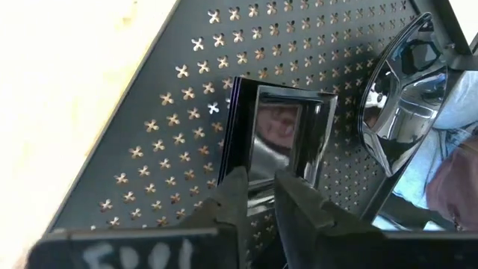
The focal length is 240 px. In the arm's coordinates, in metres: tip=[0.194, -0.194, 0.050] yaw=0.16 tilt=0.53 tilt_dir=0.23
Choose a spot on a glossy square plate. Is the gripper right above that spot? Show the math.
Glossy square plate: pixel (280, 134)
Going straight down, the gripper lands at: (222, 149)
Offset right in the picture ≈ 0.027 m
Offset up in the picture ≈ 0.011 m
Picture right, in the arm's axes = (cos(yaw), sin(yaw)) = (cos(0.16), sin(0.16)) = (0.987, 0.159)
Picture up, in the arm's axes = (-sin(yaw), cos(yaw)) = (-0.159, 0.987)
Move = offset right × picture right + offset up × picture up = 0.027 × (0.987, 0.159) + 0.011 × (-0.159, 0.987) = (0.025, 0.015) m
Target = tip + move = (0.194, -0.194) + (0.025, 0.015) = (0.219, -0.179) m
Distance to move = √(0.025² + 0.015²) = 0.029 m
Lined up (within 0.02 m)? 0.029 ≥ 0.02, so no
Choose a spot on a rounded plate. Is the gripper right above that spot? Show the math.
Rounded plate: pixel (408, 89)
Going straight down, the gripper lands at: (222, 149)
Offset right in the picture ≈ 0.129 m
Offset up in the picture ≈ 0.032 m
Picture right, in the arm's axes = (cos(yaw), sin(yaw)) = (cos(0.16), sin(0.16)) = (0.987, 0.159)
Picture up, in the arm's axes = (-sin(yaw), cos(yaw)) = (-0.159, 0.987)
Move = offset right × picture right + offset up × picture up = 0.129 × (0.987, 0.159) + 0.032 × (-0.159, 0.987) = (0.122, 0.052) m
Target = tip + move = (0.194, -0.194) + (0.122, 0.052) = (0.316, -0.142) m
Distance to move = √(0.122² + 0.052²) = 0.133 m
Lined up (within 0.02 m)? 0.133 ≥ 0.02, so no
